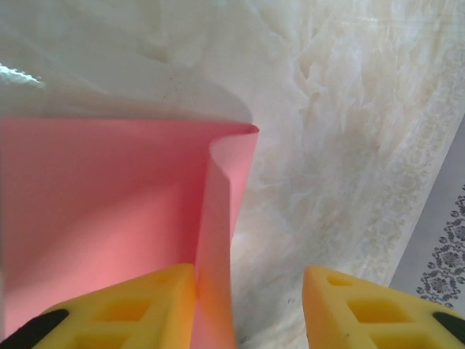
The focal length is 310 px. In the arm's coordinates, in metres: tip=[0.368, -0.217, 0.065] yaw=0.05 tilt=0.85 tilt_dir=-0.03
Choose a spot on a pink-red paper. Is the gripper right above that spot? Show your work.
Pink-red paper: at (111, 202)
Where the gripper would land: (157, 212)
Offset right in the image ≈ -0.015 m
Offset up in the image ≈ 0.013 m
Image right, in the arm's axes = (cos(yaw), sin(yaw)) = (cos(0.05), sin(0.05)) = (0.999, 0.050)
Image up, in the arm's axes = (-sin(yaw), cos(yaw)) = (-0.050, 0.999)
Move = offset right × image right + offset up × image up = -0.015 × (0.999, 0.050) + 0.013 × (-0.050, 0.999) = (-0.016, 0.012) m
Target = tip + move = (0.368, -0.217) + (-0.016, 0.012) = (0.352, -0.205) m
Distance to move = √((-0.016)² + 0.012²) = 0.02000 m
Lined up (within 0.02 m)? 0.02000 ≥ 0.02, so no
